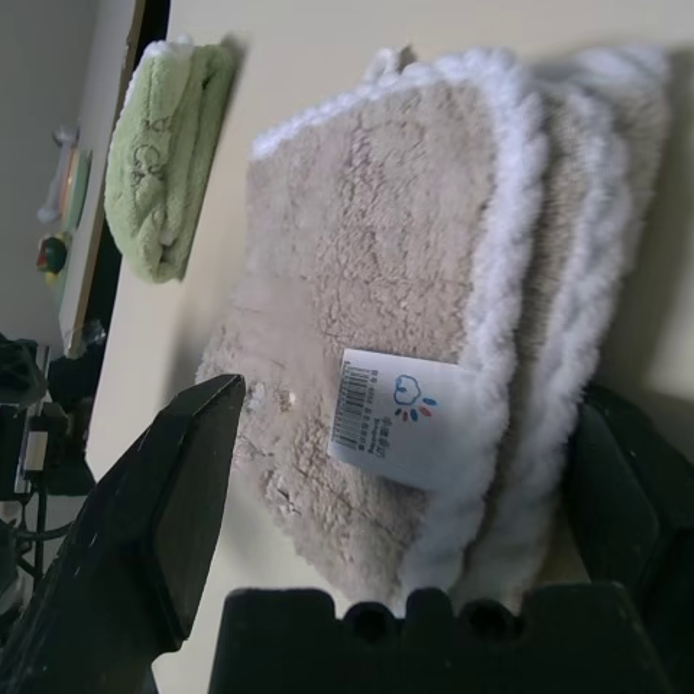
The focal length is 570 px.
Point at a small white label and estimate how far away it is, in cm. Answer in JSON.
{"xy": [402, 421], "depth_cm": 12.0}
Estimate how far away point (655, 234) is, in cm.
10.9
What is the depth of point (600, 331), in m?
0.102
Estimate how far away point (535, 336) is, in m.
0.106
